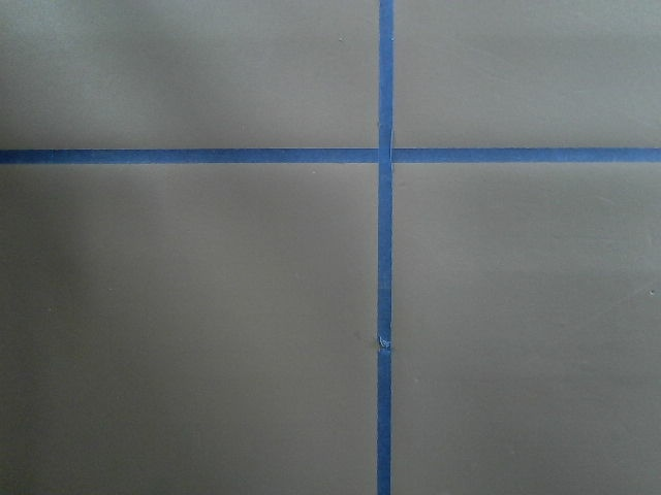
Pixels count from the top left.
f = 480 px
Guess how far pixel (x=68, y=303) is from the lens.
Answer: Depth: 34 centimetres.
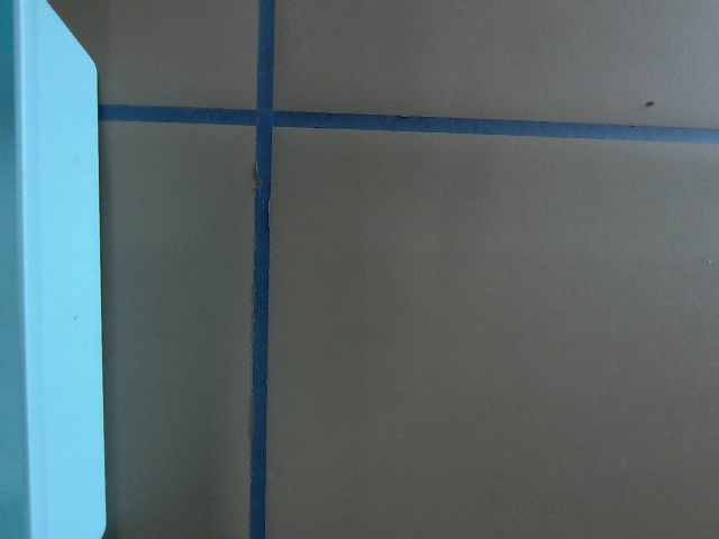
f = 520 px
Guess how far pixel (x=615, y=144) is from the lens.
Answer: Depth: 35 centimetres.
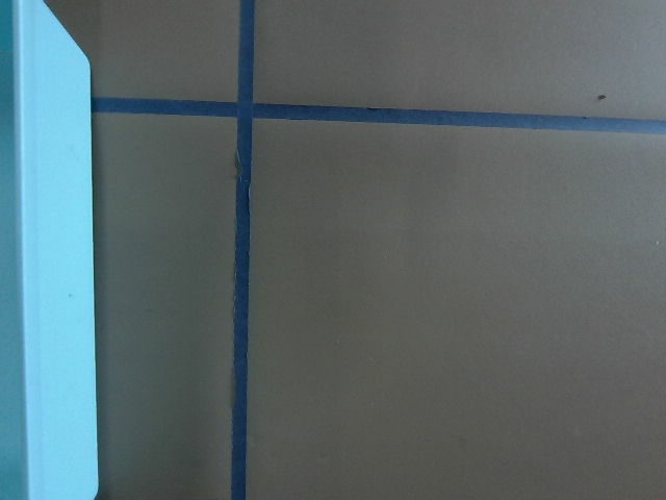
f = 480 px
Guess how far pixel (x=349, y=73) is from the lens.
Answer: Depth: 33 centimetres.
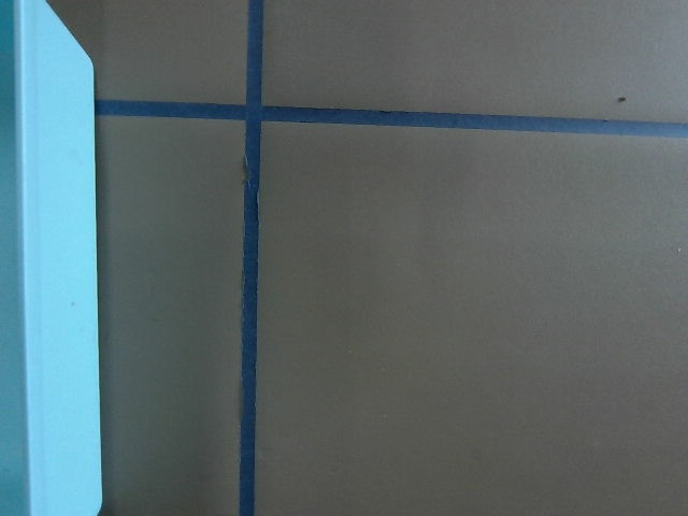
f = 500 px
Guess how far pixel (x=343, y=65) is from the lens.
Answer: Depth: 33 centimetres.
